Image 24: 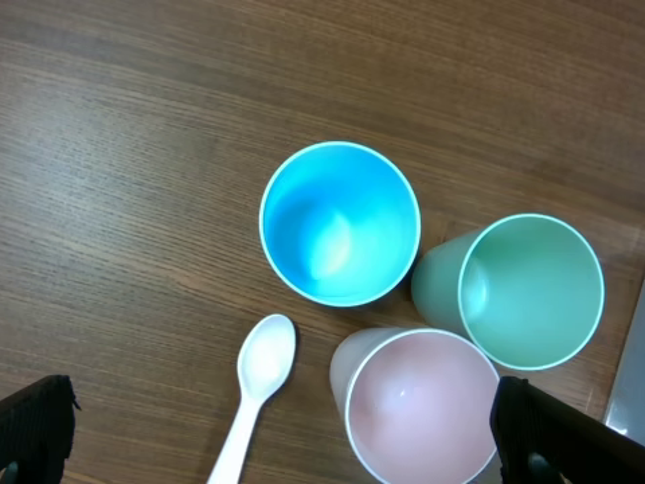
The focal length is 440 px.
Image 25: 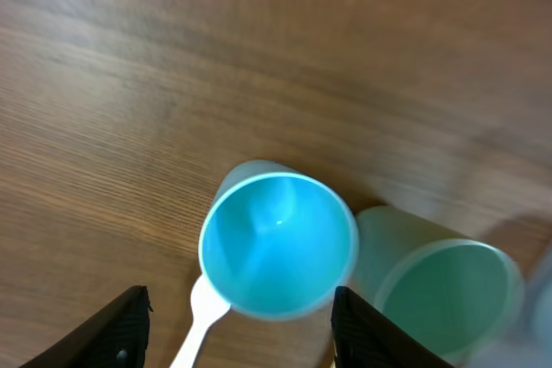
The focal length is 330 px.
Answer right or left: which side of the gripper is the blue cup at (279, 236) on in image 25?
right

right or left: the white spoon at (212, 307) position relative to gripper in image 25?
left

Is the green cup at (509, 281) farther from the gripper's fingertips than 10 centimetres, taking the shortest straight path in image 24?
yes

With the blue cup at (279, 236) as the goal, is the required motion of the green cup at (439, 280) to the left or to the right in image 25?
left

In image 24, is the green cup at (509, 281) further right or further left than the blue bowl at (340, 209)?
right

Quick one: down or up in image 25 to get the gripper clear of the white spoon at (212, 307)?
up

